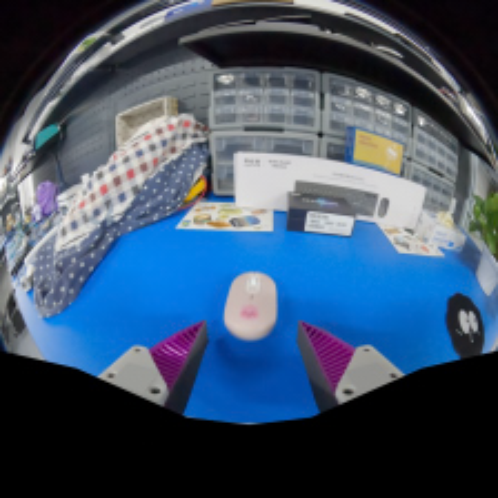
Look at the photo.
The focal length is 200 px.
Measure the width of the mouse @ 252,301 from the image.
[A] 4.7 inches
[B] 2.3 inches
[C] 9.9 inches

[B]

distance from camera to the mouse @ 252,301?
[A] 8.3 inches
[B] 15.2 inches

[A]

